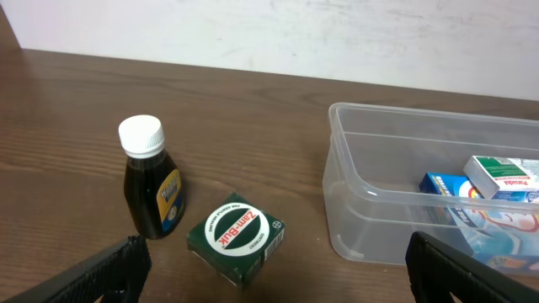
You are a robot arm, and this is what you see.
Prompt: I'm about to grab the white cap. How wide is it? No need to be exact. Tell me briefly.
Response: 1 inch wide.

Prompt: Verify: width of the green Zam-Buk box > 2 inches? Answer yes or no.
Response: Yes.

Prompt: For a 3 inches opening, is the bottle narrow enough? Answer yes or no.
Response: Yes.

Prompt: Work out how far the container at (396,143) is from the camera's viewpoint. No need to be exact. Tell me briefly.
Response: Somewhere near 12 inches.

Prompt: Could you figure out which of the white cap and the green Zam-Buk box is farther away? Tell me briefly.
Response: My answer is the green Zam-Buk box.

